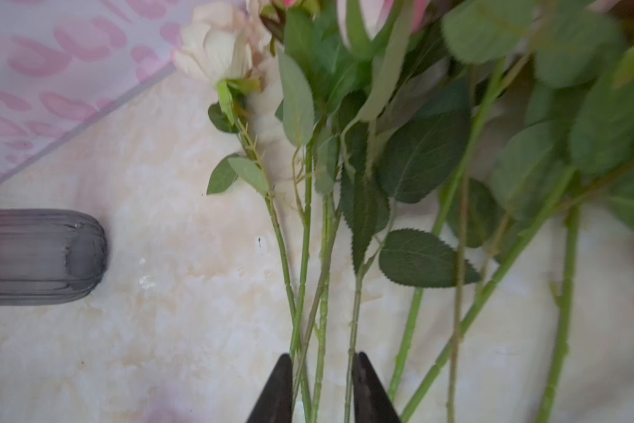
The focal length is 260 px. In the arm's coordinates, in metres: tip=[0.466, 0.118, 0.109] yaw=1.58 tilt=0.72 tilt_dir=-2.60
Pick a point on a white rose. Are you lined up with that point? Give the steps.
White rose: pixel (213, 55)
Where the gripper would land if it went straight down: (376, 313)
Error right in the picture ≈ -0.116 m
Error up in the picture ≈ 0.194 m
Picture right, in the arm's axes = (cos(yaw), sin(yaw)) = (cos(1.58), sin(1.58)) = (-0.009, 1.000)
Picture up, in the arm's axes = (-sin(yaw), cos(yaw)) = (-1.000, -0.009)
Move = error right × picture right + error up × picture up = -0.116 × (-0.009, 1.000) + 0.194 × (-1.000, -0.009) = (-0.193, -0.118) m
Target = tip + move = (0.466, 0.118) + (-0.193, -0.118) = (0.273, 0.000) m
Distance to move = √((-0.193)² + (-0.118)²) = 0.226 m
Lined up (within 0.02 m)? 0.226 ≥ 0.02, so no
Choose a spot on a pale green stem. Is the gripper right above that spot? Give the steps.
Pale green stem: pixel (420, 397)
Where the gripper would land if it went straight down: (376, 313)
Error right in the picture ≈ 0.029 m
Error up in the picture ≈ -0.045 m
Picture right, in the arm's axes = (cos(yaw), sin(yaw)) = (cos(1.58), sin(1.58)) = (-0.009, 1.000)
Picture up, in the arm's axes = (-sin(yaw), cos(yaw)) = (-1.000, -0.009)
Move = error right × picture right + error up × picture up = 0.029 × (-0.009, 1.000) + (-0.045) × (-1.000, -0.009) = (0.045, 0.029) m
Target = tip + move = (0.466, 0.118) + (0.045, 0.029) = (0.511, 0.147) m
Distance to move = √(0.045² + 0.029²) = 0.054 m
Lined up (within 0.02 m)? 0.054 ≥ 0.02, so no
